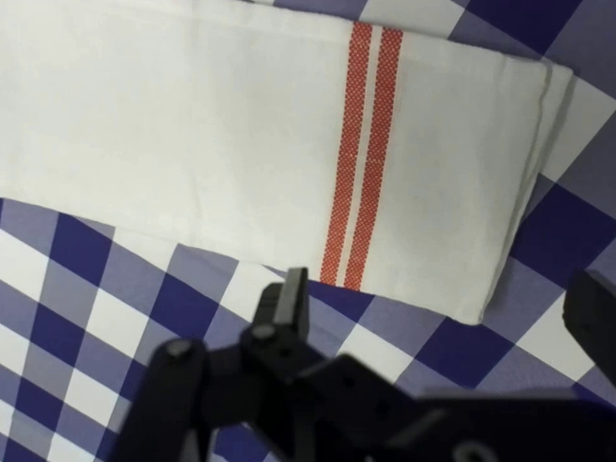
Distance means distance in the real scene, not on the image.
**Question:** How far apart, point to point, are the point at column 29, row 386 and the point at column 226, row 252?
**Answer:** 24 centimeters.

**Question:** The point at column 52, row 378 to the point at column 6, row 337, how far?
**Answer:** 5 centimeters.

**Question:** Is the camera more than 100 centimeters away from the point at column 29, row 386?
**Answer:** No.

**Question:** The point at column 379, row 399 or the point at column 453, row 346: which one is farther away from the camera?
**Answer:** The point at column 453, row 346.

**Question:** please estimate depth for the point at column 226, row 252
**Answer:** 29 centimeters.

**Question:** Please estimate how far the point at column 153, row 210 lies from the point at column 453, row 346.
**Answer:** 20 centimeters.

